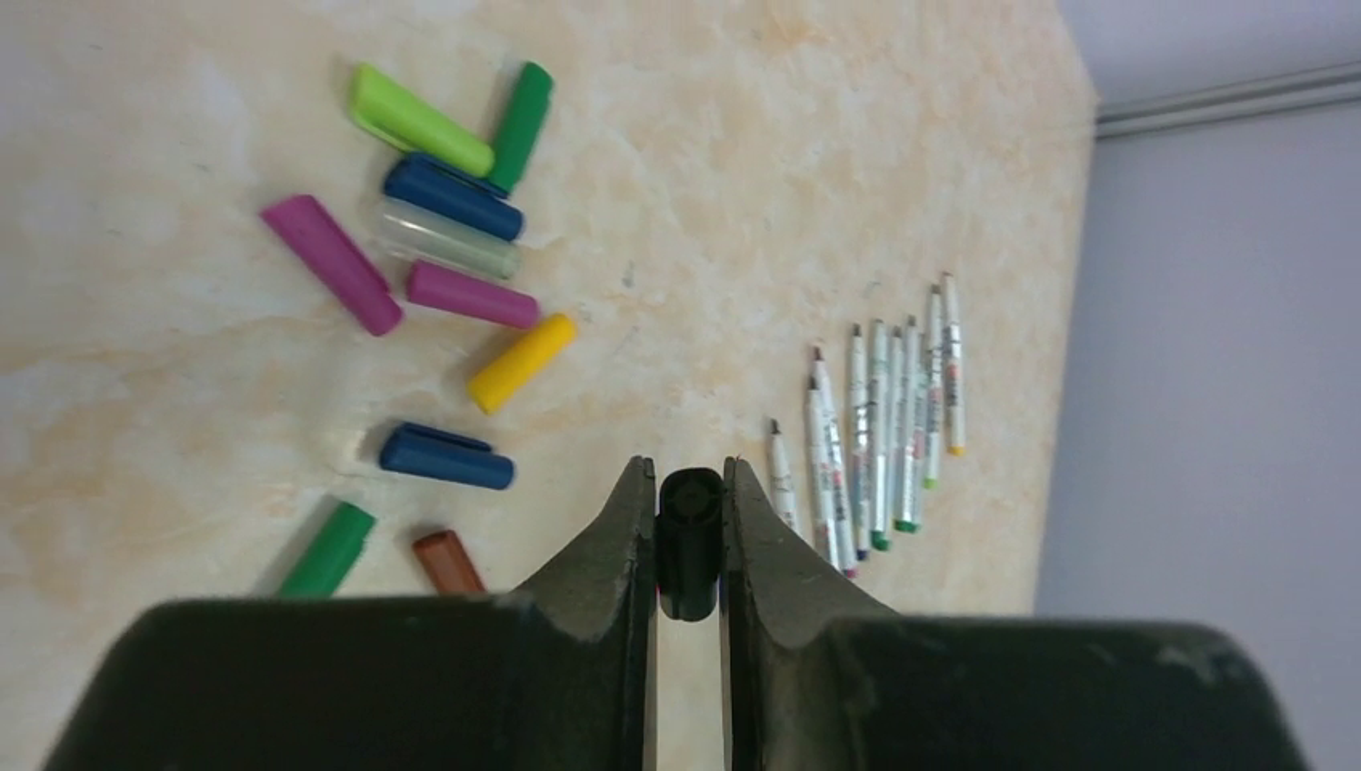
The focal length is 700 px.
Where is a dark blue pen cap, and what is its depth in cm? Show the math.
Location: (432, 453)
Opposite edges: (384, 444), (512, 466)
Apparent span = √((512 − 384)² + (466 − 444)²) = 130 px
Real span ≈ 4.0 cm
Distance = focal length × real span ÷ apparent span = 700 × 4.0 ÷ 130 = 21.5 cm
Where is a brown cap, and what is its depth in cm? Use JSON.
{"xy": [442, 554], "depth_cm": 20.3}
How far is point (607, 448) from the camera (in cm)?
26.1
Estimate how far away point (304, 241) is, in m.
0.17
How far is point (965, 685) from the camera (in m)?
0.03
